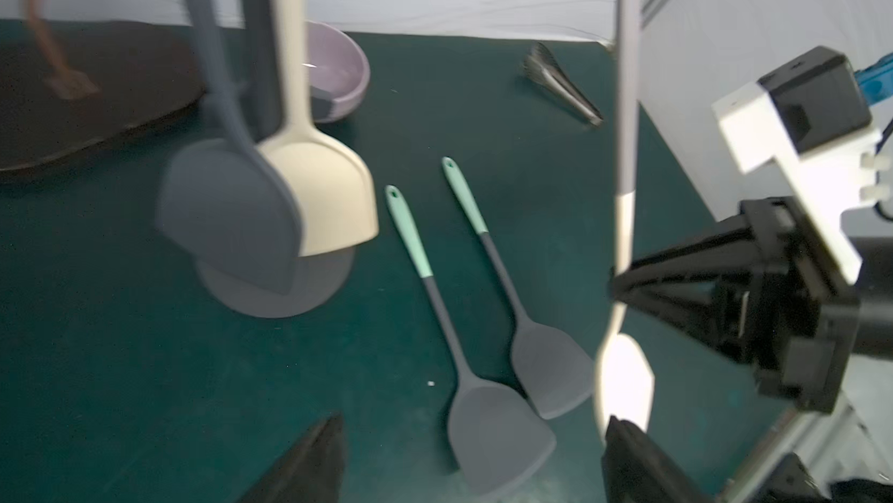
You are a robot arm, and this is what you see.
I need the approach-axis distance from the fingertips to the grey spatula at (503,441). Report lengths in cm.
16.0 cm.
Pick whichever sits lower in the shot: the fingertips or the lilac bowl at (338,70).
The fingertips.
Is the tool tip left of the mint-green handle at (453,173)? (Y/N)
N.
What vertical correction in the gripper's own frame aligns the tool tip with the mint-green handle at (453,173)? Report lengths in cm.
Down by 5.5 cm.
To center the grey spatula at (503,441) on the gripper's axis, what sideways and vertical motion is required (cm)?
Right by 2.8 cm / down by 22.6 cm.
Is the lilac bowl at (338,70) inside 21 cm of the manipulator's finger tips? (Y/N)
N.
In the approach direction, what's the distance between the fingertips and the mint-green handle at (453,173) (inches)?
15.6 in.
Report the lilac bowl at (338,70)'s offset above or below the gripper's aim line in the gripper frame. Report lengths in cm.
Up by 6.0 cm.
